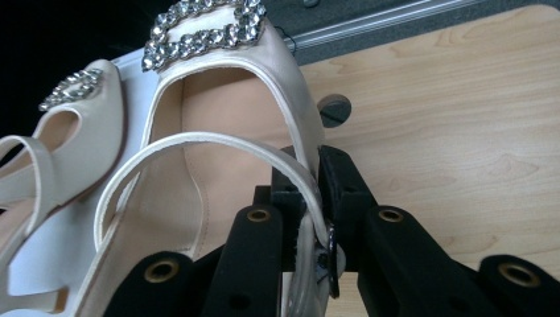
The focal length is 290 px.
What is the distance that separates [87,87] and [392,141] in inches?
12.05

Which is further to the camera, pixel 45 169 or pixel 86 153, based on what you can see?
pixel 86 153

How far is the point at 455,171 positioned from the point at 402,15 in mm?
1027

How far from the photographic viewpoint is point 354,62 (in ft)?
1.271

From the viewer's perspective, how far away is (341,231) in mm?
80

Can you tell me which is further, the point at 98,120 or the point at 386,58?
the point at 386,58

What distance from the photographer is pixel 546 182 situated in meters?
0.257

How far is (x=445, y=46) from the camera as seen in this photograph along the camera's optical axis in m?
0.342

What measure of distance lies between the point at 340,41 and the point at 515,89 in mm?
973

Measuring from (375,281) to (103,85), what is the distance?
0.882 feet

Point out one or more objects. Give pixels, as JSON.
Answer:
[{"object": "rhinestone buckle", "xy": [205, 31]}]

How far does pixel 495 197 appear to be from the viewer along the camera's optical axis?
269mm

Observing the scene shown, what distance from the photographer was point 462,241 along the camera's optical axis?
0.267m

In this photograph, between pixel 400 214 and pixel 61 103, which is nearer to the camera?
pixel 400 214

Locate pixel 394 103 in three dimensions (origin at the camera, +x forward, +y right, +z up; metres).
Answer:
(0.344, 0.138, 0.065)

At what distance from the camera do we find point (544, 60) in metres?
0.293

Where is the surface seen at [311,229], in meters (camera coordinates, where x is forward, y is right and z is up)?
(0.084, 0.009, -0.021)

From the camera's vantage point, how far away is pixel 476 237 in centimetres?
26.4
